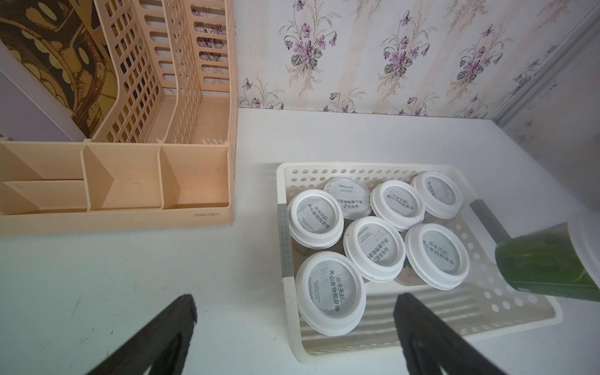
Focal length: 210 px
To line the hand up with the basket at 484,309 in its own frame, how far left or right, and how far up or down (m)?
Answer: Move 0.257 meters to the right and 0.183 meters down.
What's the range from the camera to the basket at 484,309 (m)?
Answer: Close to 0.286 meters.
